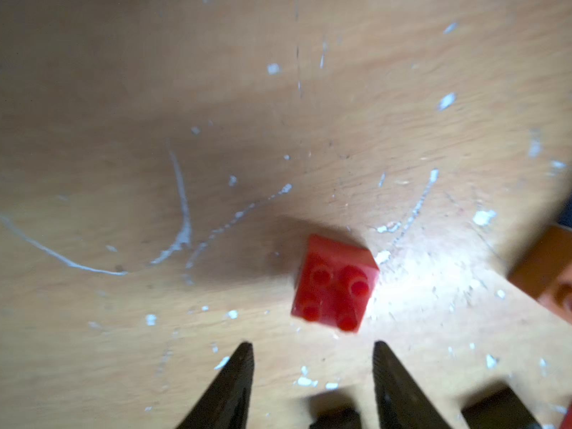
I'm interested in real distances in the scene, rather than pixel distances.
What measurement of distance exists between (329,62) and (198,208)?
85 millimetres

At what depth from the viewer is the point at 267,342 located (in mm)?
136

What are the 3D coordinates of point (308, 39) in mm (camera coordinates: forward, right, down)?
(98, 10, -66)

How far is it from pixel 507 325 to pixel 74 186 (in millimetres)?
230

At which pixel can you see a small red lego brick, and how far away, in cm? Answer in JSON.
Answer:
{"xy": [333, 284], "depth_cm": 10.1}

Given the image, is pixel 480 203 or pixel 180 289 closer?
pixel 480 203

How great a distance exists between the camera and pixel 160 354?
145 mm

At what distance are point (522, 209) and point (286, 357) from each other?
0.140 m

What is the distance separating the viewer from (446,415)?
0.451 ft

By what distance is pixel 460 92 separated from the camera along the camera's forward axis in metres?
0.095

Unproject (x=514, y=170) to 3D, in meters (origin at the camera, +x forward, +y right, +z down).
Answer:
(0.100, 0.104, -0.019)

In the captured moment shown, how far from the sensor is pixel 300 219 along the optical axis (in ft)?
0.382

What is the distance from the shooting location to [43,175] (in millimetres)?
124

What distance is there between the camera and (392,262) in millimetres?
117

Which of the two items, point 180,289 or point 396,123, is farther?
point 180,289

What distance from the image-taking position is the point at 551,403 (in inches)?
5.03
